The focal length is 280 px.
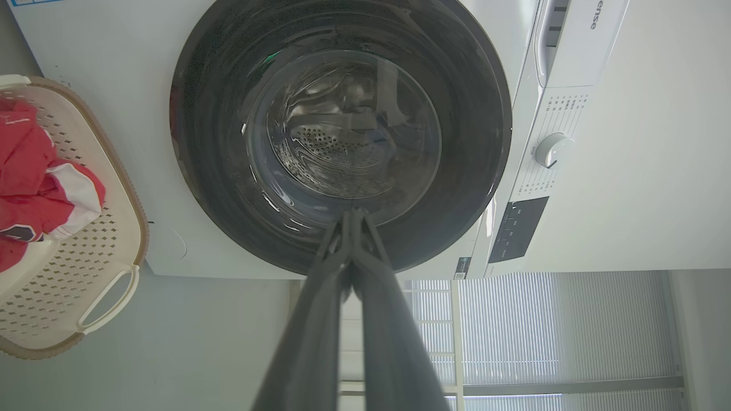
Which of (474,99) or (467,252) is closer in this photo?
(474,99)

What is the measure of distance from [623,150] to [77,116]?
828 millimetres

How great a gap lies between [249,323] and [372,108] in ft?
3.753

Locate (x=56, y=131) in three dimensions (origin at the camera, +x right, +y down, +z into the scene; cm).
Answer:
(-41.4, -9.2, 36.0)

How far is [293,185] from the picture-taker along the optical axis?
0.521 meters

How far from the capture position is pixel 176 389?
73.9 cm

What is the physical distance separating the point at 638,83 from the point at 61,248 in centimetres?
92.8

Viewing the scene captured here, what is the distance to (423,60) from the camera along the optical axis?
0.365 metres

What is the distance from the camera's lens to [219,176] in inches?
17.00

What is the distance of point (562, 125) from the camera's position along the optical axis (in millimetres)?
427

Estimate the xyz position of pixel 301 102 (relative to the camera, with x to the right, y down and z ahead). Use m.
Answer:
(-0.096, -0.152, 0.442)

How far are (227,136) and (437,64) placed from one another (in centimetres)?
31.1

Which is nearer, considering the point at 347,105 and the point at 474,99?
the point at 474,99

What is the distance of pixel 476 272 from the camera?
59.6 cm

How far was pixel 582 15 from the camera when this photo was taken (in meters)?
0.338

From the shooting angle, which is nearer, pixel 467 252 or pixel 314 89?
pixel 314 89

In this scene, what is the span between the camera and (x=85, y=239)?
444mm

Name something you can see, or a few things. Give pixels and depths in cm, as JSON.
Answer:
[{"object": "door", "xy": [216, 142], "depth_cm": 41.0}]
